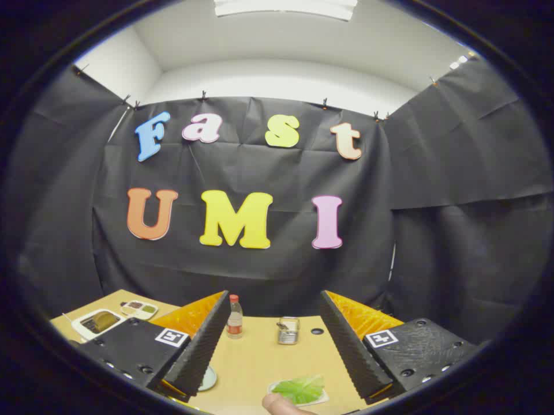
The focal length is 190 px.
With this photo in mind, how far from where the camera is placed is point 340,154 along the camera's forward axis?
3.196ft

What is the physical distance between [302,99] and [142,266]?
146.7 cm

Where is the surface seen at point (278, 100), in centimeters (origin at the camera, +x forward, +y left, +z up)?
(96.6, -0.6, 75.9)

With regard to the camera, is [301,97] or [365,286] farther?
[301,97]

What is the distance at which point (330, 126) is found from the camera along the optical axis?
1.00m

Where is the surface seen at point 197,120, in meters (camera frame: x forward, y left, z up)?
(0.901, 0.469, 0.590)

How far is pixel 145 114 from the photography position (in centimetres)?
84.6

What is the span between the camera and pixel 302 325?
61.1cm

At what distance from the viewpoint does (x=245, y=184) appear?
0.91 m

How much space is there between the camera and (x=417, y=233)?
2.363 ft

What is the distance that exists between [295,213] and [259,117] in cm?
66.4

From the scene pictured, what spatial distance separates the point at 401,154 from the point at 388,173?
0.17 meters

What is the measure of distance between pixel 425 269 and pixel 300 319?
0.64 m

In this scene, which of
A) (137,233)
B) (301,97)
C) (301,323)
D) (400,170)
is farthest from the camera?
(301,97)

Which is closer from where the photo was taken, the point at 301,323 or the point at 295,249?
the point at 301,323

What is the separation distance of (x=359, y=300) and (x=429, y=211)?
65.4 centimetres

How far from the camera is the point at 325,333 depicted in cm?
53.2

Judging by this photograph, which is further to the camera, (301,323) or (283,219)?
(283,219)

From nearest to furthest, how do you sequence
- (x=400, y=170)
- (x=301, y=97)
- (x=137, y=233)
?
1. (x=137, y=233)
2. (x=400, y=170)
3. (x=301, y=97)

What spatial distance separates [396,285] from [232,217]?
0.96 metres

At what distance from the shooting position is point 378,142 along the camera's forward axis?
0.99 metres

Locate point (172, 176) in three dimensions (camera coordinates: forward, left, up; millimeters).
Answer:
(868, 555, 195)

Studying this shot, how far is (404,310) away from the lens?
627 mm
